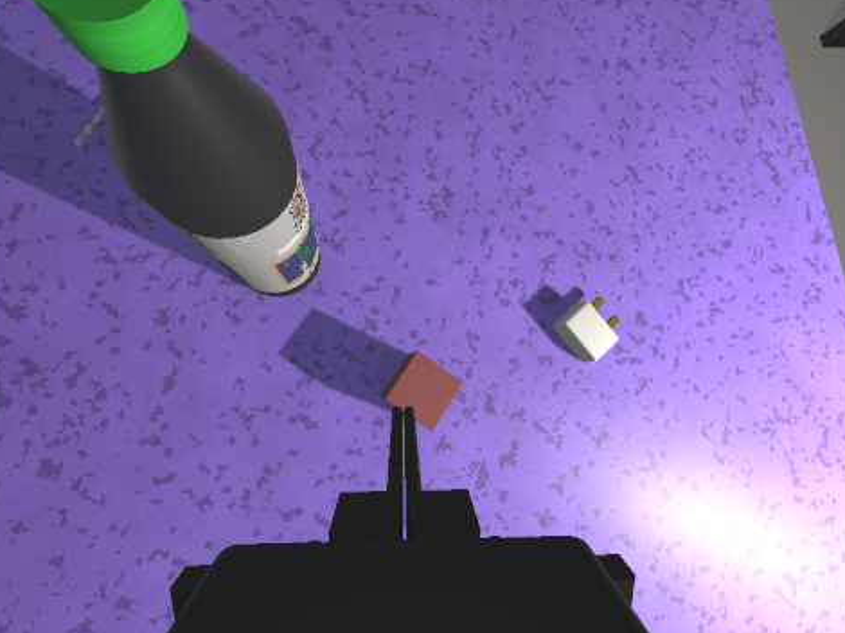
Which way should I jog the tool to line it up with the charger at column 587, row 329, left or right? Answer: That's right.
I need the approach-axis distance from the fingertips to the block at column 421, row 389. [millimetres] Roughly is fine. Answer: The block at column 421, row 389 is 89 millimeters ahead.
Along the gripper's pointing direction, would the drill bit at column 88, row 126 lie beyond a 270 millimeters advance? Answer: No
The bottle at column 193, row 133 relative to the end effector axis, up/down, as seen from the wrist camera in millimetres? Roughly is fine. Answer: The bottle at column 193, row 133 is 110 millimeters up.
